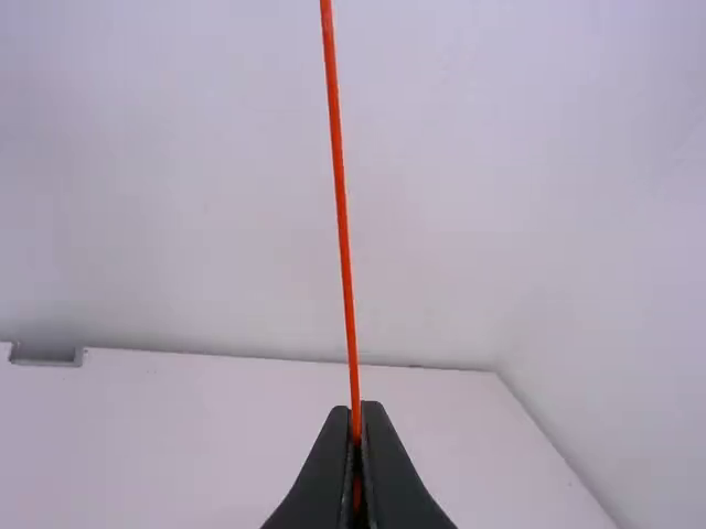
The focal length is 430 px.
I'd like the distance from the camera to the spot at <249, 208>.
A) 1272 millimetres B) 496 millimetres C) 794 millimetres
B
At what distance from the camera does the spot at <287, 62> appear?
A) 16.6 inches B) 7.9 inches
A
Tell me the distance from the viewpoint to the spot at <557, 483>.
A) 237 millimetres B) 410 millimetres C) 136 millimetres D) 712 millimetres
D
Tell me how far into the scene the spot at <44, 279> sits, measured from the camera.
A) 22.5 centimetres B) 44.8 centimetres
B
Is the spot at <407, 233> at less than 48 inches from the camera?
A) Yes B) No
A
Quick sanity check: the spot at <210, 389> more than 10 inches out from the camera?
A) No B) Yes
B
